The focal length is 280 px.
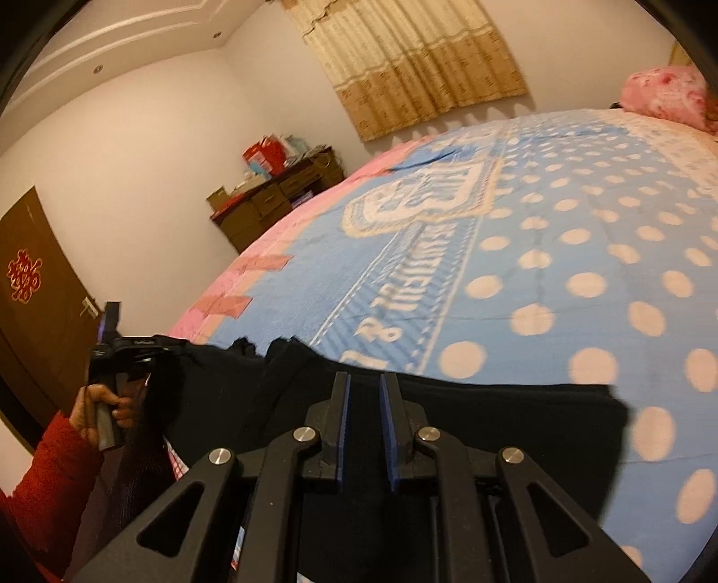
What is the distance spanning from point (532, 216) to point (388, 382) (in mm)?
277

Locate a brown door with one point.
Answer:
(41, 310)

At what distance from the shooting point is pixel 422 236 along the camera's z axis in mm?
347

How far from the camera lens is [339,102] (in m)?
2.025

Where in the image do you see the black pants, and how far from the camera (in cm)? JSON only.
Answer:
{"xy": [516, 422], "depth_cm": 12.1}

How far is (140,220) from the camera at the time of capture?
1.581 metres

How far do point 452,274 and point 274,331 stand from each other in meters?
0.221

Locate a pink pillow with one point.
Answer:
(664,94)

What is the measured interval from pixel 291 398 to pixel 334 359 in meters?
0.053

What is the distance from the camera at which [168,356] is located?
1.174 feet

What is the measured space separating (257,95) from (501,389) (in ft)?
11.234

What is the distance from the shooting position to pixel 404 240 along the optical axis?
0.356 m

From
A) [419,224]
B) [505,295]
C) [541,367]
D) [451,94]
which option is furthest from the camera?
[451,94]

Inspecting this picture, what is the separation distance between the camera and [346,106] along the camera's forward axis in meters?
1.984

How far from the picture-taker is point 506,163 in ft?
1.423

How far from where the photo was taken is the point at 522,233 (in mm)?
250

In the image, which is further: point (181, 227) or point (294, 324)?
point (181, 227)

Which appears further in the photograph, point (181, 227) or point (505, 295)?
point (181, 227)

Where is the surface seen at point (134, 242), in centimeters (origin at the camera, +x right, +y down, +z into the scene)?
(-176.1, -51.4, 156.3)

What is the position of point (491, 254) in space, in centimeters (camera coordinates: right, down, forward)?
(12.8, -5.3, 24.9)
